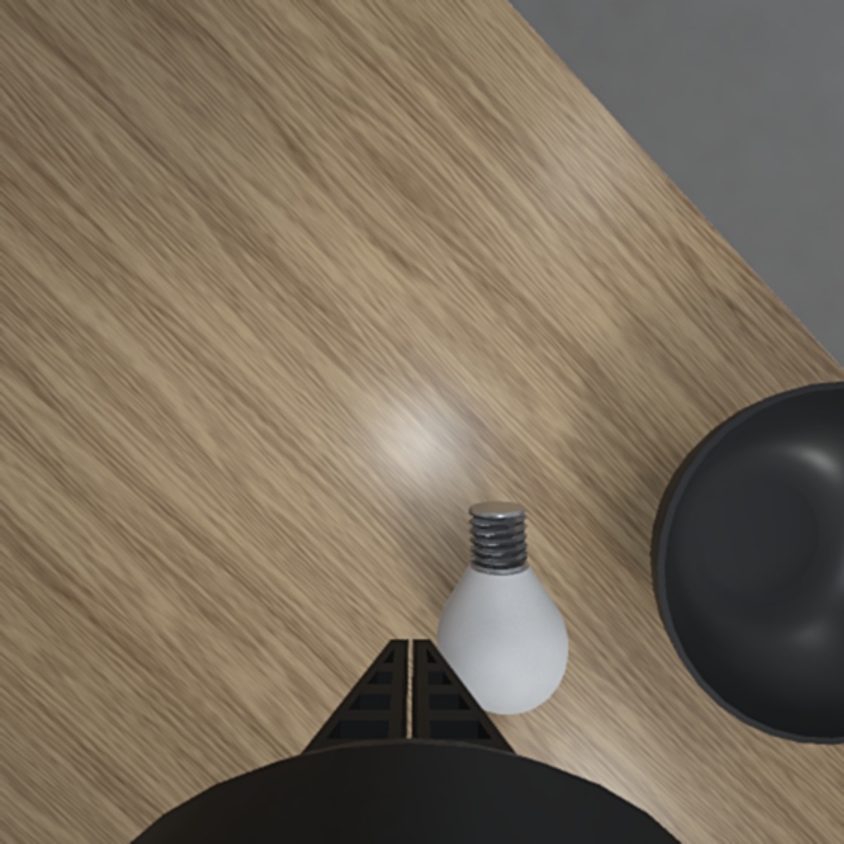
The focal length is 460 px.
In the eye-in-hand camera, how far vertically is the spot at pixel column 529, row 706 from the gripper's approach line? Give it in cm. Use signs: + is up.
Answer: -7.5
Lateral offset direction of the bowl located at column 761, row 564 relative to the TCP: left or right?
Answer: right
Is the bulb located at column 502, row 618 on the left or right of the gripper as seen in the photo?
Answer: right
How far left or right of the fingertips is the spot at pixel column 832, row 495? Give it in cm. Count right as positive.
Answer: +21.4
